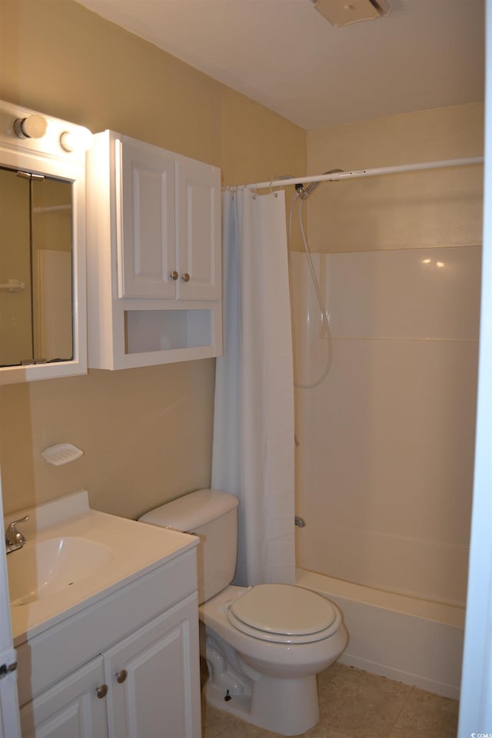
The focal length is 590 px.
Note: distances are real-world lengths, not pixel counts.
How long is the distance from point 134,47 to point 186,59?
0.27 meters

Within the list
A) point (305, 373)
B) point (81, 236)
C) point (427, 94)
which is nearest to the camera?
point (81, 236)

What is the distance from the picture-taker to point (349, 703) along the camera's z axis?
2367 millimetres

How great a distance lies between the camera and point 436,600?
2922mm

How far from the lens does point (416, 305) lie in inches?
116

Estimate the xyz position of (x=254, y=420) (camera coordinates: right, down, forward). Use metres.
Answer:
(0.04, 0.21, 2.47)

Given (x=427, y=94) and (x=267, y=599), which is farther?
(x=427, y=94)

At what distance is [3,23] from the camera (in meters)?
1.63

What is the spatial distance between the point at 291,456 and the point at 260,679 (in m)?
0.86

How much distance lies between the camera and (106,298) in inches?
70.2

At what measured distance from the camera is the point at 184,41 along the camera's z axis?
212cm

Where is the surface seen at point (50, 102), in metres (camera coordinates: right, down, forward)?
(-0.59, -0.80, 1.78)

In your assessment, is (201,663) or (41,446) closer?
(41,446)

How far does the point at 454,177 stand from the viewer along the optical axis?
9.37 feet

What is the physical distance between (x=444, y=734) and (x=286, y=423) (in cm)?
130

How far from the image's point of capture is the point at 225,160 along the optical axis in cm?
260

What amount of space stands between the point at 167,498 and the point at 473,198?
199 centimetres

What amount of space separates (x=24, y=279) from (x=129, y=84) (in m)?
0.89

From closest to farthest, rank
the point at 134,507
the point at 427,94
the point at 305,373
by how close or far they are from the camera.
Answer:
the point at 134,507 → the point at 427,94 → the point at 305,373

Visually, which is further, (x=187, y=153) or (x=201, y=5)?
(x=187, y=153)

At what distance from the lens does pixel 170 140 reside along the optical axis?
228 cm

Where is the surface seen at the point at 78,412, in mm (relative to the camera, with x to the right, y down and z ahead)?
(-549, 142, 1925)

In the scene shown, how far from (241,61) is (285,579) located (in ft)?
7.01
